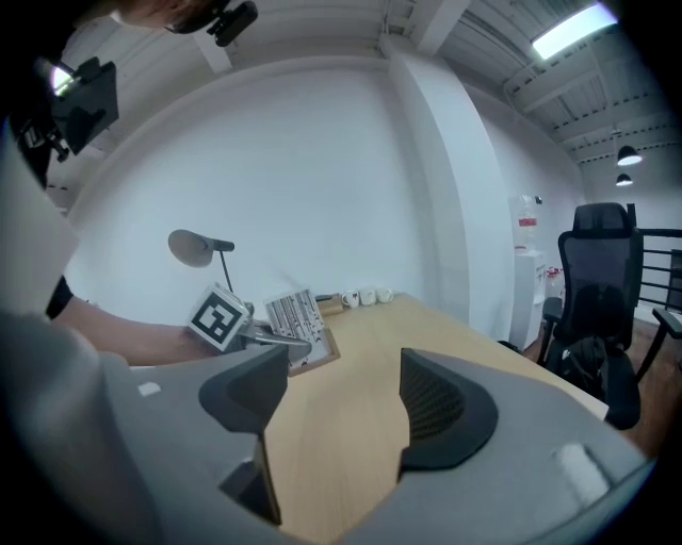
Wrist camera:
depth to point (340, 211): 89.0cm.
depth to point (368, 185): 88.6cm.
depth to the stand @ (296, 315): 26.3cm.
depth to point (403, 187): 90.7cm.
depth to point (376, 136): 85.1cm.
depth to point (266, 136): 78.6cm.
